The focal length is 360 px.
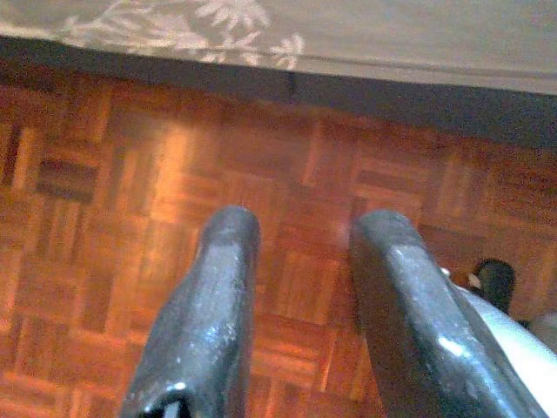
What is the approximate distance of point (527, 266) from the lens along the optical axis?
0.66 meters

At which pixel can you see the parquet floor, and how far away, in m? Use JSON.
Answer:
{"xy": [105, 174], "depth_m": 0.724}

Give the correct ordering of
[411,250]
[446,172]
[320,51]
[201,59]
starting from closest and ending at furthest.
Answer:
1. [411,250]
2. [320,51]
3. [201,59]
4. [446,172]

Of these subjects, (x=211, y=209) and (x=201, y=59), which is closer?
(x=201, y=59)

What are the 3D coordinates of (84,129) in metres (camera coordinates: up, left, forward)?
(0.168, 0.409, 0.719)

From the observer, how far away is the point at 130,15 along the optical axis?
1.278 feet

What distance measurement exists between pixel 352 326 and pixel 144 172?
525 mm

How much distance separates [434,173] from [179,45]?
50.3 cm

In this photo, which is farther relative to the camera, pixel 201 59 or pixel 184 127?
pixel 184 127

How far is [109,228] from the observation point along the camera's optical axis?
72.6 centimetres

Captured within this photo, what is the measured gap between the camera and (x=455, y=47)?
1.150 ft

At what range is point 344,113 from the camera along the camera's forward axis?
676 millimetres

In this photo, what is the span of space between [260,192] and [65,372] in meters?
0.58

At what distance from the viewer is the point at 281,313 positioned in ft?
2.29

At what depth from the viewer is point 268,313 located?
700 mm

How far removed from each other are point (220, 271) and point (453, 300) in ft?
0.14

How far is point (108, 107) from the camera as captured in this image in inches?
28.27

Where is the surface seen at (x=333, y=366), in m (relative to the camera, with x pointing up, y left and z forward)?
(-0.313, -0.104, 0.699)
